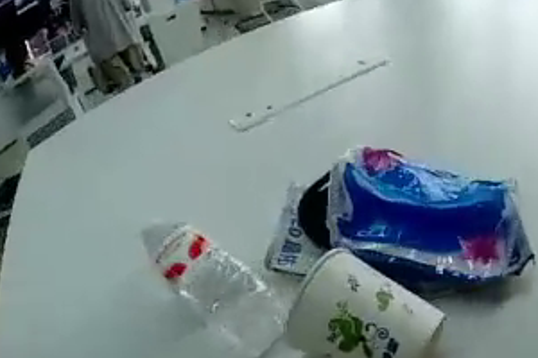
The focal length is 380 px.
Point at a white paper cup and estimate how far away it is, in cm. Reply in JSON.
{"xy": [355, 319], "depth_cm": 20.8}
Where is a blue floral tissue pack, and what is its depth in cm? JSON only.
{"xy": [440, 230], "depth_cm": 27.0}
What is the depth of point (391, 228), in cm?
27.5
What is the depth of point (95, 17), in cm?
196.4
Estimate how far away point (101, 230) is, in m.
0.429
